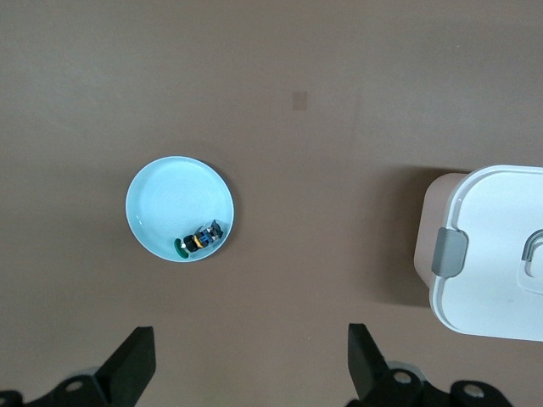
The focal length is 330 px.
The blue plate — how wide is it in reality in m? Answer in JSON.
=> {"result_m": 0.187}
